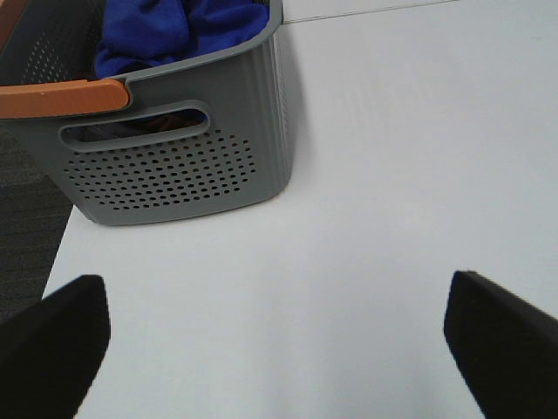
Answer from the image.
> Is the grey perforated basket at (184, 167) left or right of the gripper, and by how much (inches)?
left: 3.2
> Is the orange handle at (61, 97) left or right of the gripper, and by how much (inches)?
left: 6.0
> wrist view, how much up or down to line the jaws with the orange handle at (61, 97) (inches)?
up: 1.0
